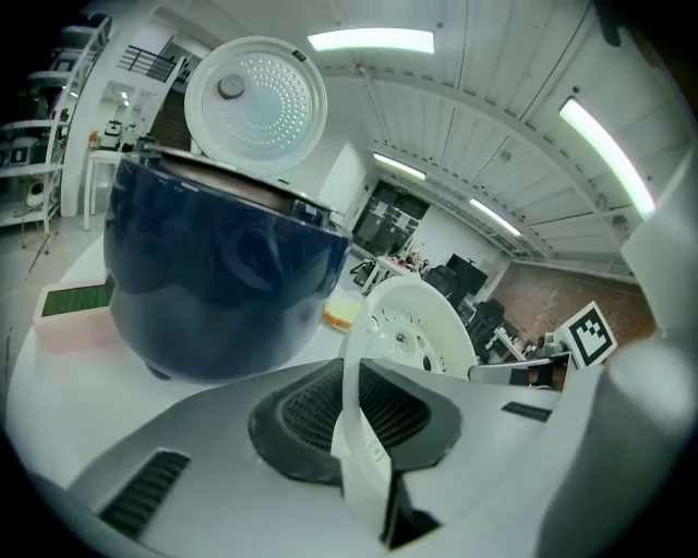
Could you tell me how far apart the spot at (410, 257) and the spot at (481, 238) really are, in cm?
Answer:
307.0
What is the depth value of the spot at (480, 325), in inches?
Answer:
86.1
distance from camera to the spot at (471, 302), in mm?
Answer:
4367
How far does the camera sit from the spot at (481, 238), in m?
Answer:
3.989
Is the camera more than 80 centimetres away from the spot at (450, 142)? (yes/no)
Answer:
yes
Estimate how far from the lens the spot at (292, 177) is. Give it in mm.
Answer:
3094
